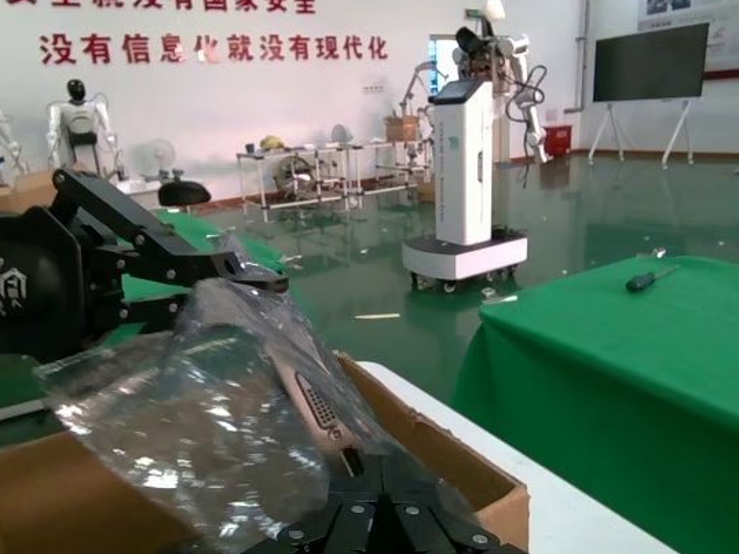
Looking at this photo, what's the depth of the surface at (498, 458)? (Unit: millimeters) Approx. 599 millimeters.
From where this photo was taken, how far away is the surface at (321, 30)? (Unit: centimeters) Approx. 647.5 centimeters.
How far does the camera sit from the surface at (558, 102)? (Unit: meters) Approx. 8.323 meters.
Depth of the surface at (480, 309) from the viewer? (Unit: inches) Approx. 41.6 inches.
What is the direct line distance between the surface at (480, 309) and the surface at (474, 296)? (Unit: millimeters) Approx. 2228 millimeters.
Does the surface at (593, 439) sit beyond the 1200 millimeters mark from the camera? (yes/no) No.
